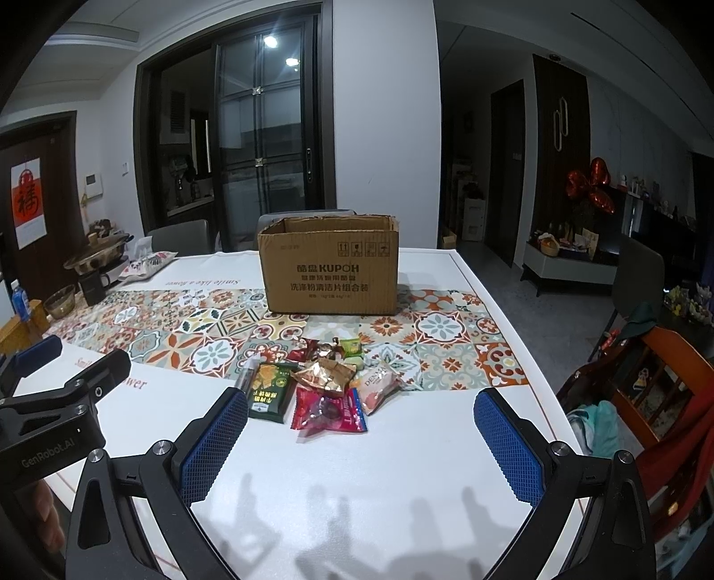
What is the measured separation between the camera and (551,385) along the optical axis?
1.188 meters

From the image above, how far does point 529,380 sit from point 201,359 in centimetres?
49.0

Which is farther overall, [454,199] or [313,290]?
[454,199]

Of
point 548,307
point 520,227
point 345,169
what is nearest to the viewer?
point 345,169

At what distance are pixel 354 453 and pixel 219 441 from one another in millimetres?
210

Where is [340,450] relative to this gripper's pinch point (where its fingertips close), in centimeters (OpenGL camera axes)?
(-2.3, -11.2, -12.8)

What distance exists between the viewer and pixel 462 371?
1.158ft

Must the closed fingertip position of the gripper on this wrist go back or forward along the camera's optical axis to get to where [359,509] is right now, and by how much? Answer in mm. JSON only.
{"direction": "forward", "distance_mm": 71}

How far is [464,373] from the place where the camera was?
1.146 ft

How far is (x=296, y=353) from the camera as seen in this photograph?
37.0cm

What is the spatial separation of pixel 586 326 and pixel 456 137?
3.425 m

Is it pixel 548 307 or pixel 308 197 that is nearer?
pixel 308 197

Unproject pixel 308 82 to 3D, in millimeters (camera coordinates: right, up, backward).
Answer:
(-310, 1327, -1201)

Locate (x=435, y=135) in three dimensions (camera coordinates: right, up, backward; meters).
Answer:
(0.411, 0.947, -1.266)

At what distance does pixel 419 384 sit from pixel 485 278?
7.746 feet

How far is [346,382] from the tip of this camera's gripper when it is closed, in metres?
0.191

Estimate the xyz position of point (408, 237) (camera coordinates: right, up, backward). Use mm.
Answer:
(280, 413, -1578)

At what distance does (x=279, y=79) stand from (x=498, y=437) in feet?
6.303

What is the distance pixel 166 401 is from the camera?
0.970 feet

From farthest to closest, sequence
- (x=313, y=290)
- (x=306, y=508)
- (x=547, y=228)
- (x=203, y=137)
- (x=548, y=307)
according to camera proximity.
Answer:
(x=203, y=137)
(x=547, y=228)
(x=548, y=307)
(x=313, y=290)
(x=306, y=508)

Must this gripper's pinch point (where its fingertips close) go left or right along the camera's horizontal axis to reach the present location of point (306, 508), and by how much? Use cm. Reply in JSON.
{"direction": "left", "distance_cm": 5.1}

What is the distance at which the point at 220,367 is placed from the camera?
36.5 cm

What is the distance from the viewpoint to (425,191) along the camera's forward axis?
1434mm

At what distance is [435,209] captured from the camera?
1.482 meters

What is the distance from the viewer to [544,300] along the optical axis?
201.1 cm

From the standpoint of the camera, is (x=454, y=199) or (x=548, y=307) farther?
(x=454, y=199)

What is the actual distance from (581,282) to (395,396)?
110.09 inches
